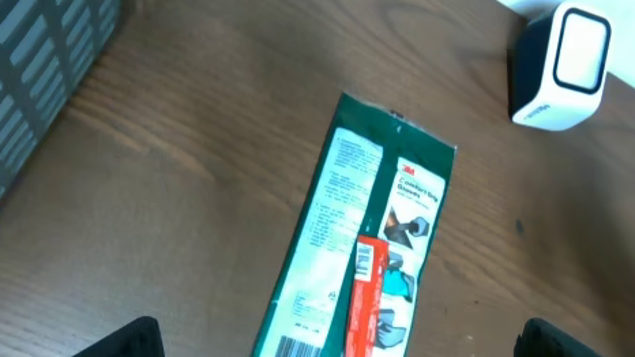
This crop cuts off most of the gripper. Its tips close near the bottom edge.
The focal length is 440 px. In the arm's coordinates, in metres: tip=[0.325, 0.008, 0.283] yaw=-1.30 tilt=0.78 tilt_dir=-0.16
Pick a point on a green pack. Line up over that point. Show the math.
Green pack: at (353, 282)
Where the gripper would land: (194, 304)
Error right in the picture ≈ 0.132 m
Error up in the picture ≈ 0.020 m
Picture right, in the arm's axes = (cos(yaw), sin(yaw)) = (cos(-1.30), sin(-1.30)) = (0.267, -0.964)
Picture up, in the arm's axes = (-sin(yaw), cos(yaw)) = (0.964, 0.267)
Move = error right · picture right + error up · picture up = 0.132 · (0.267, -0.964) + 0.020 · (0.964, 0.267) = (0.055, -0.122) m
Goal = tip + move = (0.325, 0.008) + (0.055, -0.122) = (0.380, -0.114) m
Length of the move = √(0.055² + (-0.122)²) = 0.134 m
Lined up before the move (within 0.02 m)? 0.134 ≥ 0.02, so no
